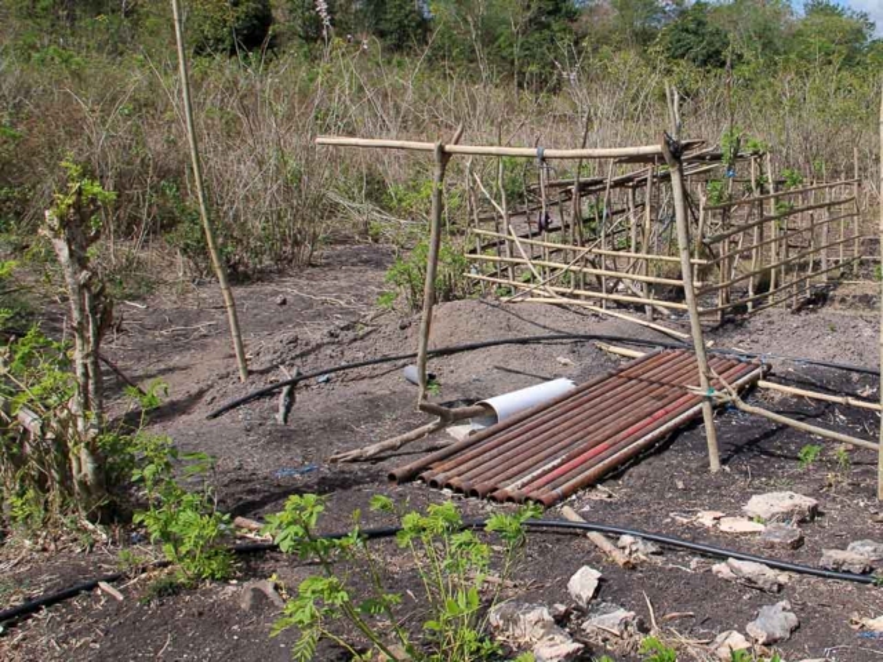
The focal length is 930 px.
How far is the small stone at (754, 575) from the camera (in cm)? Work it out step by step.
Endpoints: (714, 564), (786, 583)
True size ≈ 24.3 cm
Size in pixels = √((786 − 714)² + (583 − 564)²) = 74 px
Depth = focal length × true size ÷ size in pixels = 930 × 24.3 ÷ 74 = 305.4 cm
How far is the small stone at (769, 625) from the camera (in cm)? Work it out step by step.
Endpoints: (745, 632), (797, 616)
True size ≈ 15.5 cm
Size in pixels = √((797 − 745)² + (632 − 616)²) = 54 px
Depth = focal length × true size ÷ size in pixels = 930 × 15.5 ÷ 54 = 266.9 cm
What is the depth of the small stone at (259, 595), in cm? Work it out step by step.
Endpoints: (239, 598), (283, 598)
True size ≈ 13.7 cm
Size in pixels = 283 − 239 = 44 px
Depth = focal length × true size ÷ size in pixels = 930 × 13.7 ÷ 44 = 289.6 cm
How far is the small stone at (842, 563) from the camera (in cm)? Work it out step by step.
Endpoints: (820, 557), (872, 565)
True size ≈ 17.1 cm
Size in pixels = √((872 − 820)² + (565 − 557)²) = 53 px
Depth = focal length × true size ÷ size in pixels = 930 × 17.1 ÷ 53 = 300.1 cm
